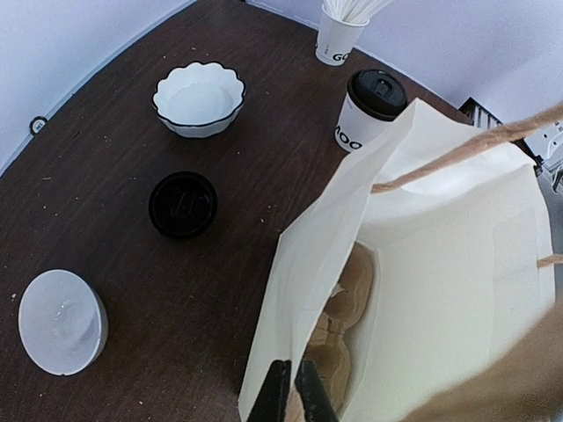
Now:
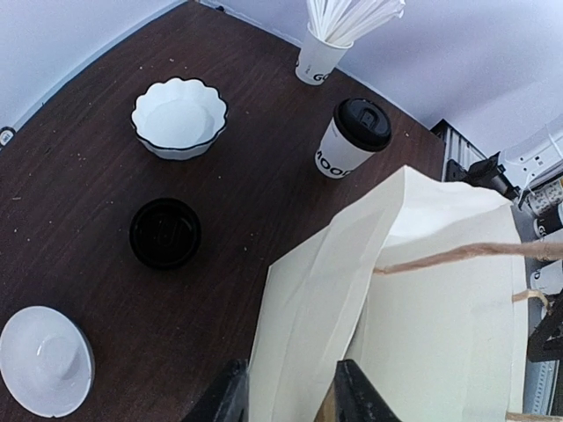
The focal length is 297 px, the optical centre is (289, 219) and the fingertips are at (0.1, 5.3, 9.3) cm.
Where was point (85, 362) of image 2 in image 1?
[97, 325]
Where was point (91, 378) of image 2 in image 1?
[101, 340]
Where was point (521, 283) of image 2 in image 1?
[546, 247]
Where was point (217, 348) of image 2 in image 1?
[229, 318]
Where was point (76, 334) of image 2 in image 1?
[92, 299]
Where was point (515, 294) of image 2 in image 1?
[541, 260]
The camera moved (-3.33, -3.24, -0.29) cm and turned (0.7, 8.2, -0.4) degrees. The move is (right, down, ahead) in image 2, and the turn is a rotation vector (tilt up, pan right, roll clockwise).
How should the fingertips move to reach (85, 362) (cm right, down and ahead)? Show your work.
In image 1: (97, 325)
Lens distortion: too large to triangulate
Estimated depth ≈ 22.6 cm
Right of the camera ≈ -20.5 cm
Down from the camera ≈ 14.4 cm
Offset = (right, down, depth) - fingertips = (-20.5, 14.4, 22.6) - (0.1, 5.3, 9.3) = (-20.6, 9.1, 13.3) cm
If I closed now, would that point be between the fingertips? no
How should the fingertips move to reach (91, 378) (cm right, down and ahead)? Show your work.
In image 1: (101, 340)
Lens distortion: too large to triangulate
Estimated depth ≈ 22.7 cm
Right of the camera ≈ -20.2 cm
Down from the camera ≈ 16.2 cm
Offset = (right, down, depth) - fingertips = (-20.2, 16.2, 22.7) - (0.1, 5.3, 9.3) = (-20.3, 10.9, 13.4) cm
If I closed now, would that point be between the fingertips? no
